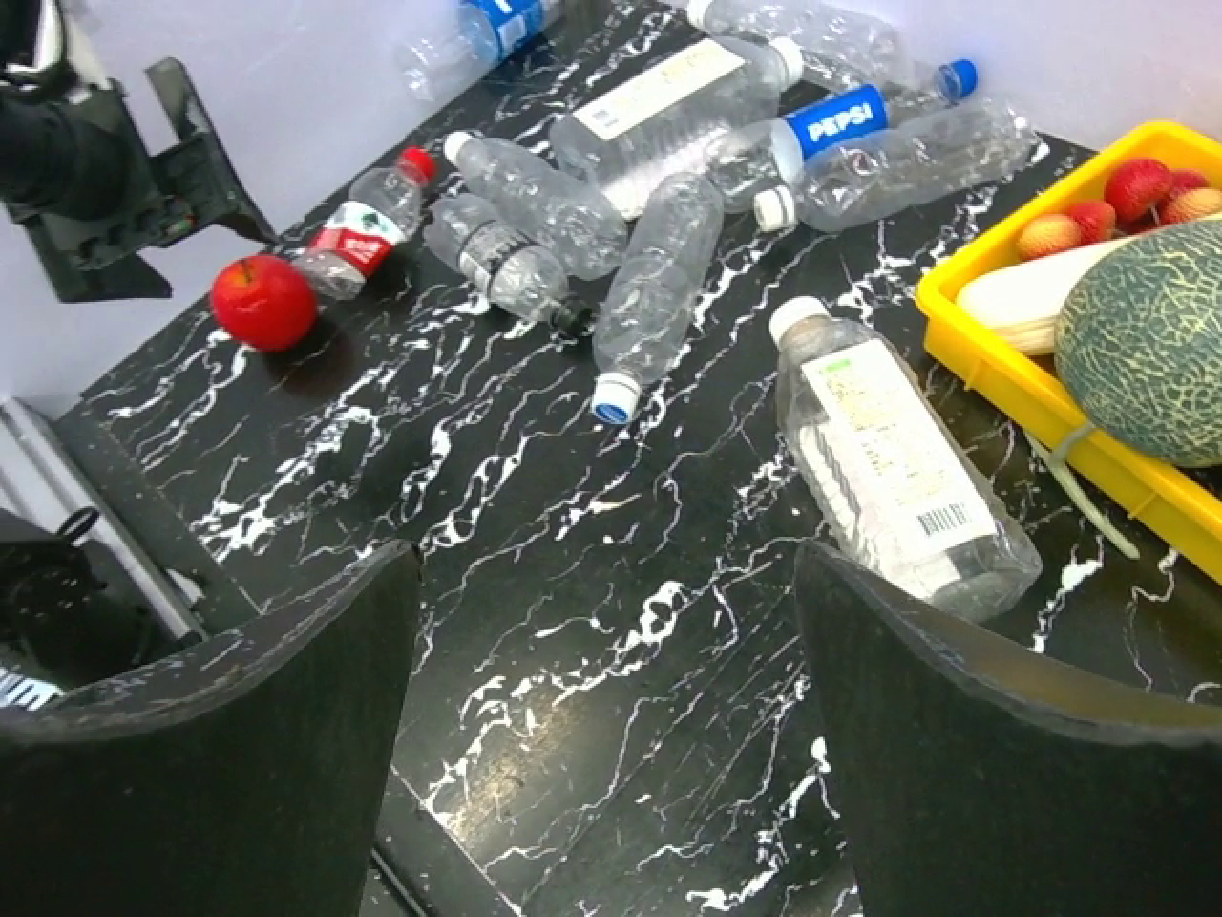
<question>From the camera's view, is it untrue that the red cap at (413,157) is not to the right of the white cap at (617,392)?</question>
<answer>No.</answer>
<question>From the camera, which is not to the left of the other, the red cap at (413,157) or the labelled bottle at (909,507)?</question>
<answer>The labelled bottle.</answer>
<question>To list the labelled bottle at (909,507) ahead of the white cap at (617,392) when naming things across the image from one edge to the other, which edge, right or left, do you begin at?</question>
<answer>Right.</answer>
